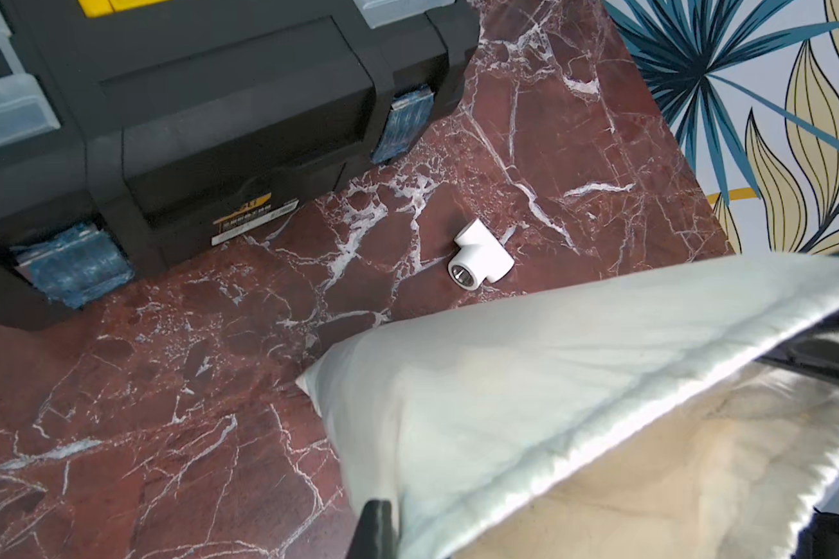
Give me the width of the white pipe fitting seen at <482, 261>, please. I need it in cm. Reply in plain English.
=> Close to 6.2 cm.
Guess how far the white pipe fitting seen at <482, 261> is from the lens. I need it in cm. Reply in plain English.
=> About 45.1 cm.
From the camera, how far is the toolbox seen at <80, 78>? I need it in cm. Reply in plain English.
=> 22.5 cm.
